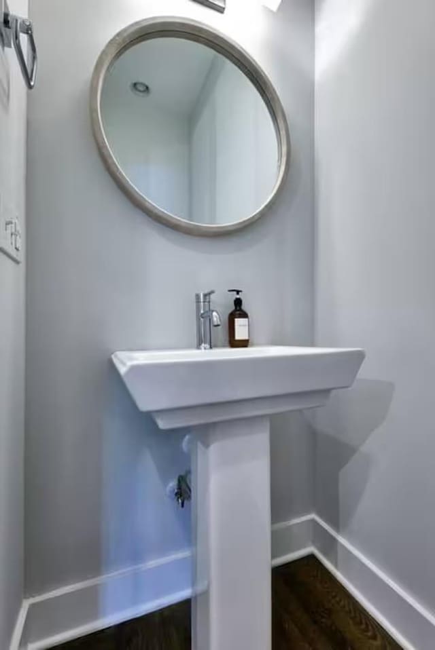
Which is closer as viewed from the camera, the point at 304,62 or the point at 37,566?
the point at 37,566

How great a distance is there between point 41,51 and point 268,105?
775mm

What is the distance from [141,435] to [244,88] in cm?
132

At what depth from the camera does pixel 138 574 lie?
103 cm

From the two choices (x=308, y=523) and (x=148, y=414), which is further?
(x=308, y=523)

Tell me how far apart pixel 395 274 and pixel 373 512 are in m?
0.74

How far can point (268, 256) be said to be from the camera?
1.25 metres

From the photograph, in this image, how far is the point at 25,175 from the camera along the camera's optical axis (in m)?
0.92

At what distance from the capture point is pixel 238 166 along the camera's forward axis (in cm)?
125

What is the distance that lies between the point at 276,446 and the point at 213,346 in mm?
472

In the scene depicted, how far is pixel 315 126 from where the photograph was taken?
1331mm

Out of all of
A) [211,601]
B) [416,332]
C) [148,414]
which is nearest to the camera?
[211,601]

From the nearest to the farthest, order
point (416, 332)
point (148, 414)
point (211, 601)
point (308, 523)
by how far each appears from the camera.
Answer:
point (211, 601)
point (416, 332)
point (148, 414)
point (308, 523)

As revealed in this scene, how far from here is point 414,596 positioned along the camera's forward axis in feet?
2.94

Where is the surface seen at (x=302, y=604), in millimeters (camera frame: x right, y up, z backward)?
(269, -890, -1041)

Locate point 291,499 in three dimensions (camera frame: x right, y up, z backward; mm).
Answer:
(291, -682, -1282)

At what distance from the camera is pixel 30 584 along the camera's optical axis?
92 centimetres

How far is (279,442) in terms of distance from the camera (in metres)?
1.27

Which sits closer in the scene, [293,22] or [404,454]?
[404,454]

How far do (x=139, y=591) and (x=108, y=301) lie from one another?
91cm

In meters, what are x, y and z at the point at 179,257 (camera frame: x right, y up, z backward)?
(-0.13, 0.23, -1.11)

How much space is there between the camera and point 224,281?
1.18 meters

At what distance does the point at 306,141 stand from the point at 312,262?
49 cm
